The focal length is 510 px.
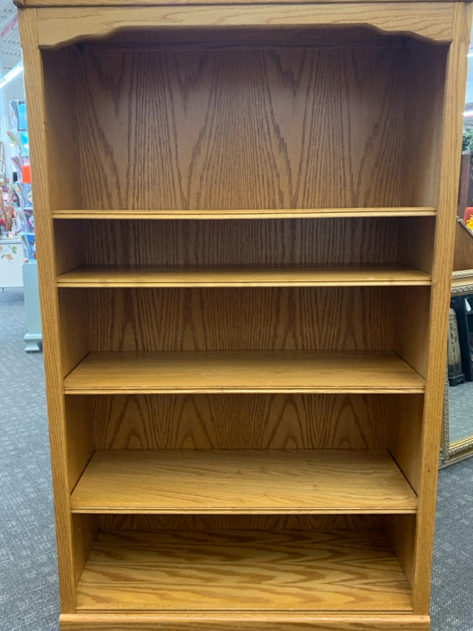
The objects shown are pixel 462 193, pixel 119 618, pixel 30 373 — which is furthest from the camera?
pixel 30 373

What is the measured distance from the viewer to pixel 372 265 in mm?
1723

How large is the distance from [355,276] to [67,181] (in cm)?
90

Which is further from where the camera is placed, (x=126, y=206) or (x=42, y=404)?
(x=42, y=404)

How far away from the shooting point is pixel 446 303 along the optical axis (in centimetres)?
140

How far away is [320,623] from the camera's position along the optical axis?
1.55 metres

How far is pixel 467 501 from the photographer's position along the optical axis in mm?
2218

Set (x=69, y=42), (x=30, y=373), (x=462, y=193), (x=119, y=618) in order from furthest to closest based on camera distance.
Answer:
(x=30, y=373), (x=462, y=193), (x=119, y=618), (x=69, y=42)

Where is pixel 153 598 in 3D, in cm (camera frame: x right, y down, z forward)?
(-26, 89, 161)

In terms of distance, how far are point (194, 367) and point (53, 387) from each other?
427 mm

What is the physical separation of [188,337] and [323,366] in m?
0.48

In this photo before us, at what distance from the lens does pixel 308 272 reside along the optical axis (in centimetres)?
153

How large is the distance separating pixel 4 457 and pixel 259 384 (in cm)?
177

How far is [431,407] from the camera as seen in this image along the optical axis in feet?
4.77

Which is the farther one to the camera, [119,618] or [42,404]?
[42,404]

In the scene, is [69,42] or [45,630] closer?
[69,42]

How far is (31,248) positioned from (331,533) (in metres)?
3.32

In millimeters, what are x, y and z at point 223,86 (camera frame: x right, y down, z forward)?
(-42, -726, 1634)

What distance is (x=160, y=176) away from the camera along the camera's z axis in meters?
1.68

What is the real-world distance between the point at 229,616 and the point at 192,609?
0.37 feet

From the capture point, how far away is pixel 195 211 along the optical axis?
1.37 m

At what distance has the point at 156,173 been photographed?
1.68 m

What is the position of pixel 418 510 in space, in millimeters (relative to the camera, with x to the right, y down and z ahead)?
(532, 569, 1518)
